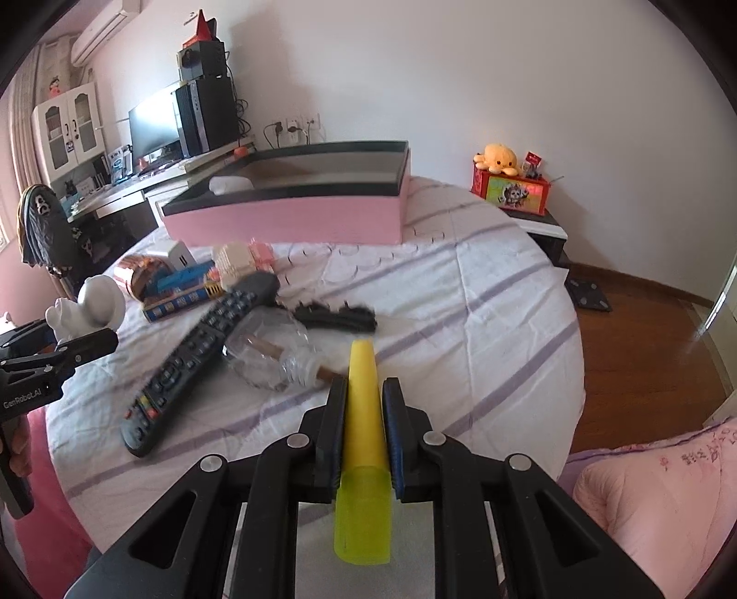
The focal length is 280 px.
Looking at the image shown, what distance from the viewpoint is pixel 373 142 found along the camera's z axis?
0.382 meters

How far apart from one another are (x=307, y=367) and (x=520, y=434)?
0.365 feet

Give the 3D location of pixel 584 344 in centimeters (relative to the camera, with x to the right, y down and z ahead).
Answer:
(101.1, 13.2, 100.3)

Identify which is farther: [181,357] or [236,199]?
[236,199]

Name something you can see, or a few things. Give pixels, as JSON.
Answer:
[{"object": "glass jar", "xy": [272, 355]}]

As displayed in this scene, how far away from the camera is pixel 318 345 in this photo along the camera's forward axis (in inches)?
6.50

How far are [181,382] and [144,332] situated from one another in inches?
3.86

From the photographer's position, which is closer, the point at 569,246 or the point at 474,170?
the point at 474,170

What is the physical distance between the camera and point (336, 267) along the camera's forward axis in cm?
22.5

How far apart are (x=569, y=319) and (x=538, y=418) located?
0.306ft

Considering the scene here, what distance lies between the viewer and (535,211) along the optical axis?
1.009 meters

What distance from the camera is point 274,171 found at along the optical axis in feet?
1.418

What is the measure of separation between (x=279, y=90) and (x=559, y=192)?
146.5 centimetres

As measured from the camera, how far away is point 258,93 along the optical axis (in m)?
1.016

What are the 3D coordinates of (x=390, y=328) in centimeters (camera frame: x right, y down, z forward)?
(1.7, 0.8, 17.1)

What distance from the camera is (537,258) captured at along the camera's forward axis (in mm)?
223

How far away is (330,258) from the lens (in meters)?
0.238

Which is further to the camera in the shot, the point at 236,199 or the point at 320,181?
the point at 320,181
